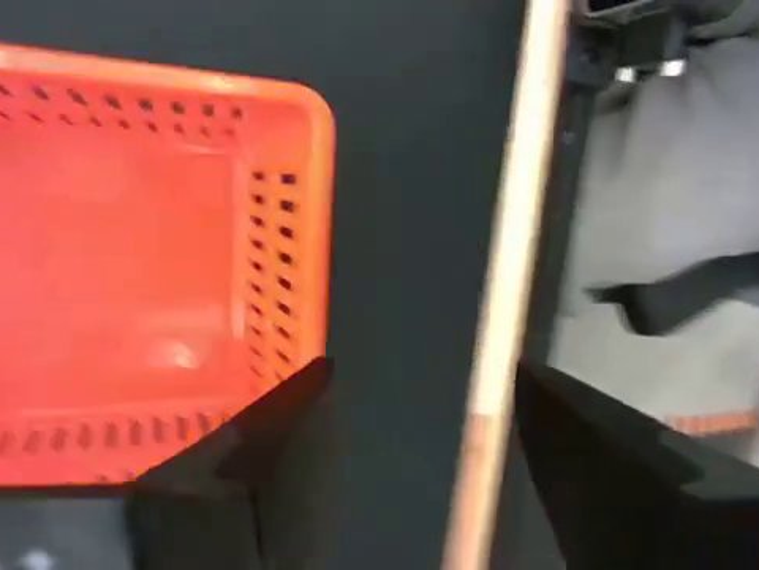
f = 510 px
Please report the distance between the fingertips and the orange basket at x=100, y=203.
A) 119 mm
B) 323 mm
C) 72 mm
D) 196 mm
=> A) 119 mm
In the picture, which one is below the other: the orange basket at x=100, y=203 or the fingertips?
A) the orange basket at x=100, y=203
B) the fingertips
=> B) the fingertips
